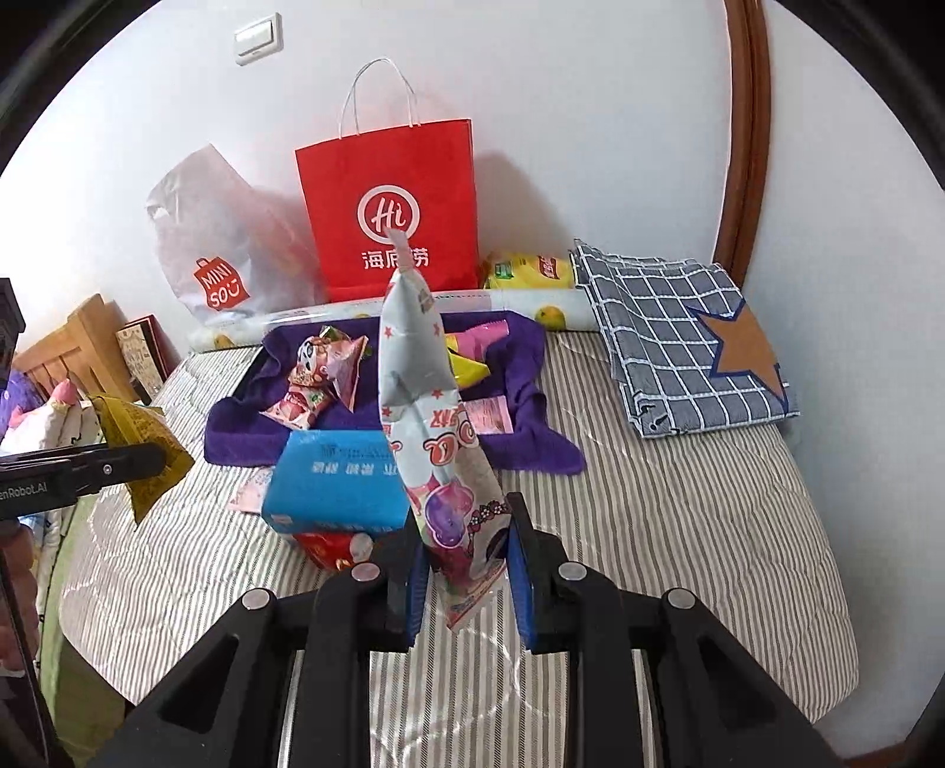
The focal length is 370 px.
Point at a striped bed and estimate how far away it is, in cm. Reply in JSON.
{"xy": [650, 532], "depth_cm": 26.6}
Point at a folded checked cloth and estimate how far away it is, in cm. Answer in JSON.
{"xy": [668, 331], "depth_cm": 40.0}
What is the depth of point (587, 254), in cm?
42.8
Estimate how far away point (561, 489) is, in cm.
30.4
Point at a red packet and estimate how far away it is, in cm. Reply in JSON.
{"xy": [328, 547], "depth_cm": 22.6}
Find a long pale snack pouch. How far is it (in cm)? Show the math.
Pixel: (420, 378)
Opposite edges: (387, 440), (468, 413)
Span in pixels = sqrt((468 - 387)^2 + (440 - 413)^2) = 85 px
Physical span ≈ 2.2 cm
Distance from the camera = focal length * physical span / span in pixels = 370 * 2.2 / 85 = 9.6 cm
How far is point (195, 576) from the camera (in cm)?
24.0
